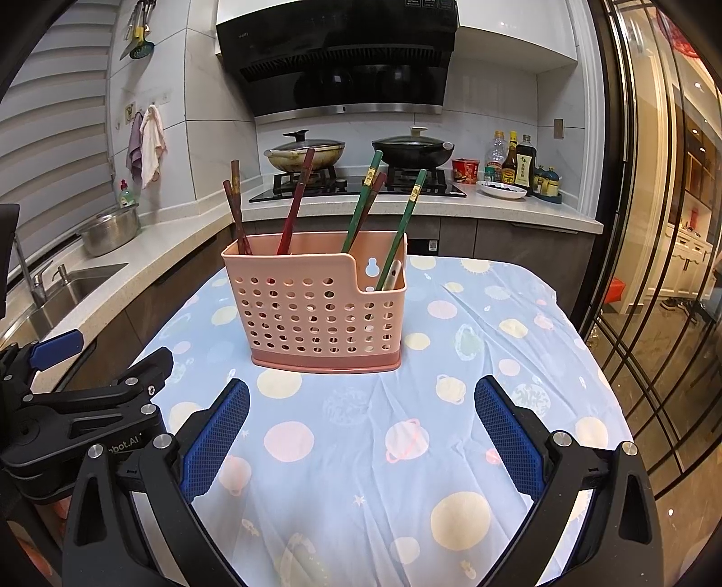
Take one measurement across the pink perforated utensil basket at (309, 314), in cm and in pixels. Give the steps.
Physical size: about 16.1 cm
Edge pixels: (314, 232), (315, 372)
Size in pixels = sqrt((315 - 314)^2 + (372 - 232)^2) = 140 px
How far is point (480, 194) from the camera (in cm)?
92.0
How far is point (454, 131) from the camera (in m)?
1.12
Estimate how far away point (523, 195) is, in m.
0.86
